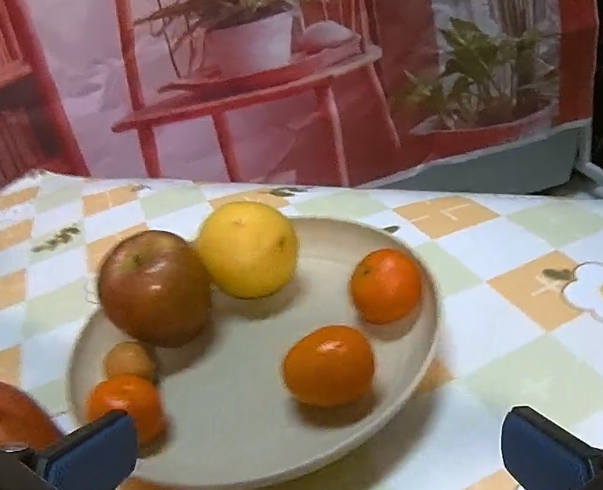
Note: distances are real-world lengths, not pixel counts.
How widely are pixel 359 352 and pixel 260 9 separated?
29.01 inches

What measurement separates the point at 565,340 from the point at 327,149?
0.766 metres

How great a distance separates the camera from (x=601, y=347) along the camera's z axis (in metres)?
0.242

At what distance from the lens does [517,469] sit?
0.392 feet

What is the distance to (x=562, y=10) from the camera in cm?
96.5

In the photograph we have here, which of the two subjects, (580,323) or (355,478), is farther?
(580,323)

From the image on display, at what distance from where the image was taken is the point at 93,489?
0.339 ft

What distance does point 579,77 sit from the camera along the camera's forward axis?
3.454ft

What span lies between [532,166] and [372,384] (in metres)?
1.042

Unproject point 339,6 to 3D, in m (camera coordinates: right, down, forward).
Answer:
(0.059, -0.394, 0.867)

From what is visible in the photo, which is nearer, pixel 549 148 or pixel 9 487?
pixel 9 487

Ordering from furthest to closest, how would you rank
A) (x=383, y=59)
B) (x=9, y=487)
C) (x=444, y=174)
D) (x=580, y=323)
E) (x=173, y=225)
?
(x=444, y=174) > (x=383, y=59) > (x=173, y=225) > (x=580, y=323) > (x=9, y=487)

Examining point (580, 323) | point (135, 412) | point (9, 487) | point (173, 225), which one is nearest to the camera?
point (9, 487)

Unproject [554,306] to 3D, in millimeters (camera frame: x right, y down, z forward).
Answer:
(134, 31, 275)

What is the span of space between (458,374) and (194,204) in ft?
0.947

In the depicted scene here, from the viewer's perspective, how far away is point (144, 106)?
0.853 metres

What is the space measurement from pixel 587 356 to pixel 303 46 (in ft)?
2.488

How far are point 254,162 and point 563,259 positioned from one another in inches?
27.71

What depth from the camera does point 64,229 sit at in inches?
18.98

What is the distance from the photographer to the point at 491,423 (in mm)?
223

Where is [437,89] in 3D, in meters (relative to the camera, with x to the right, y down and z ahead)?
(0.248, -0.290, 0.990)

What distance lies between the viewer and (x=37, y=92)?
2.548 ft

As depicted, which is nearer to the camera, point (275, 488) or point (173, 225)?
point (275, 488)
